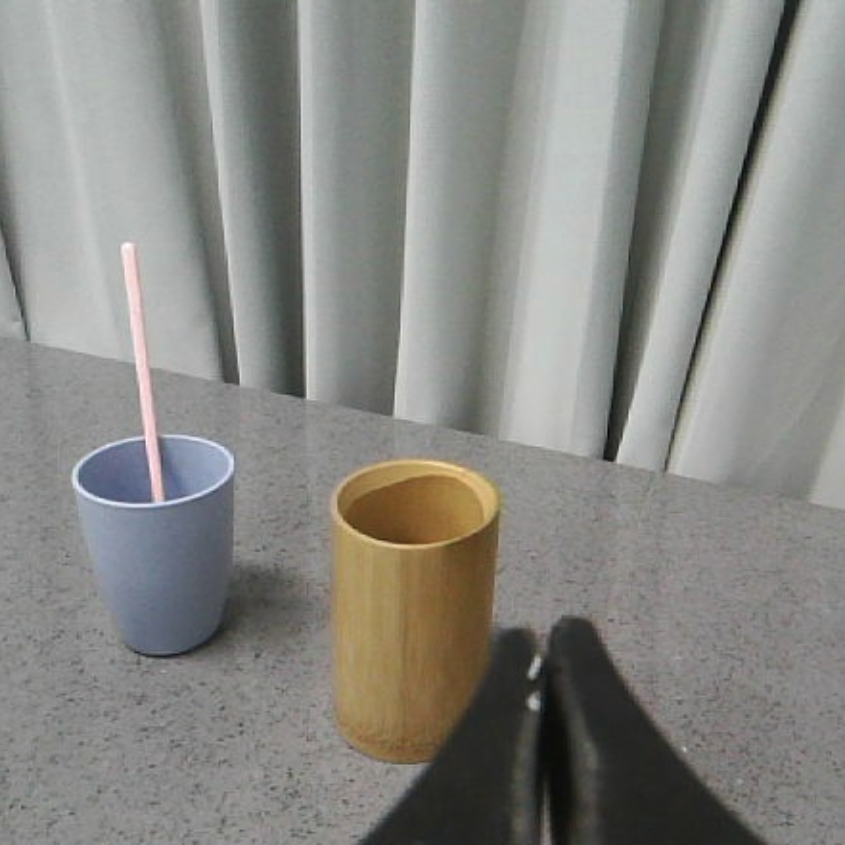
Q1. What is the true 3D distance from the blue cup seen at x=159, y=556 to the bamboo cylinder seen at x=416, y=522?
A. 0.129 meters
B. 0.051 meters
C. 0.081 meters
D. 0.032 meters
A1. A

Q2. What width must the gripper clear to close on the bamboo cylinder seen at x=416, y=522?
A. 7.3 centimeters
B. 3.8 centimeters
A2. A

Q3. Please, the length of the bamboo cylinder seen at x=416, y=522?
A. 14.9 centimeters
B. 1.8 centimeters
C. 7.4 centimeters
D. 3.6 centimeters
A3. A

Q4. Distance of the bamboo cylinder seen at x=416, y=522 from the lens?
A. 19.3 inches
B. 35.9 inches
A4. A

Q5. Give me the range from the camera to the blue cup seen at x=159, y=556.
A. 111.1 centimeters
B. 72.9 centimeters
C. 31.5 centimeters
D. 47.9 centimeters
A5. D

